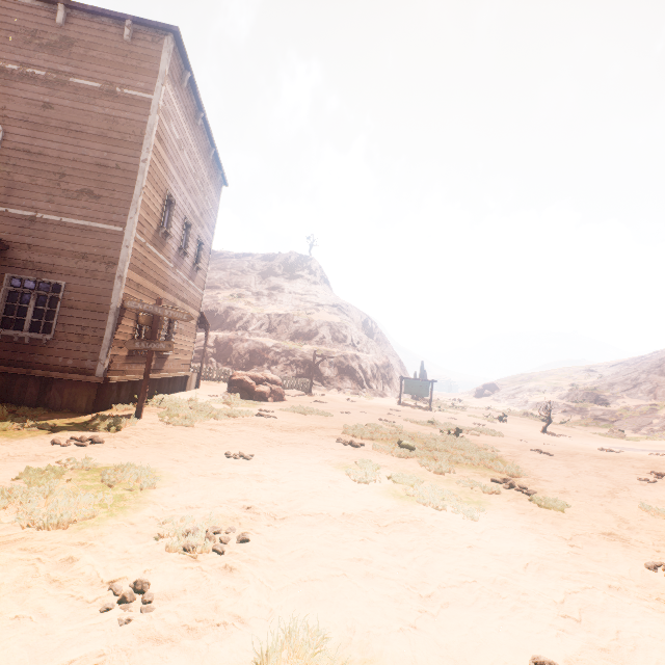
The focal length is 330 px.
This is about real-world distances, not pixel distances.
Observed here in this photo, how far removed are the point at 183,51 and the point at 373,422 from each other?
14.5 m

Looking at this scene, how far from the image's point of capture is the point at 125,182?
9188 mm

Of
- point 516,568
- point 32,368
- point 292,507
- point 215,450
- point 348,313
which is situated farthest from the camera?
point 348,313

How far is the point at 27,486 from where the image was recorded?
4.30 m

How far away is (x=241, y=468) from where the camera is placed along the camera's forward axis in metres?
6.23

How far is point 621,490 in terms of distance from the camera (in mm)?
8039

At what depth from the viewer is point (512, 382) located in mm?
55031

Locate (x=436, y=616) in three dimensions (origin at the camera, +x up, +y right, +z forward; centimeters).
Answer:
(-247, 91, 288)

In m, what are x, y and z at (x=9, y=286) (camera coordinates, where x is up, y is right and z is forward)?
(1.20, -8.34, 8.59)

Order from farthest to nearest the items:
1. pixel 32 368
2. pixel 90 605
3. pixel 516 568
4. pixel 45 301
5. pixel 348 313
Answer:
pixel 348 313 → pixel 45 301 → pixel 32 368 → pixel 516 568 → pixel 90 605

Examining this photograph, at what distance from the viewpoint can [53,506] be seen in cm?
371

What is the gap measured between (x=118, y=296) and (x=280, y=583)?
8.45 meters

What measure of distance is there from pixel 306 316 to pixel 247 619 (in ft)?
108

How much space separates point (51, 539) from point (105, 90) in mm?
11321

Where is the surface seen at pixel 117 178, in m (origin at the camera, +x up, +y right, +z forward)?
(4.26, -5.92, 9.18)

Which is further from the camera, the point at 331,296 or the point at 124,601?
the point at 331,296

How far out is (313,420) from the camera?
1249cm

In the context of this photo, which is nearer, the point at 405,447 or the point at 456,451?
the point at 405,447

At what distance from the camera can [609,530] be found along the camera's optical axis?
543 centimetres

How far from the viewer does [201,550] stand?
11.1ft

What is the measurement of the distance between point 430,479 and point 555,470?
507 centimetres

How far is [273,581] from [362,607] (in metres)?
0.83

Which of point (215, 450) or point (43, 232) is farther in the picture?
point (43, 232)
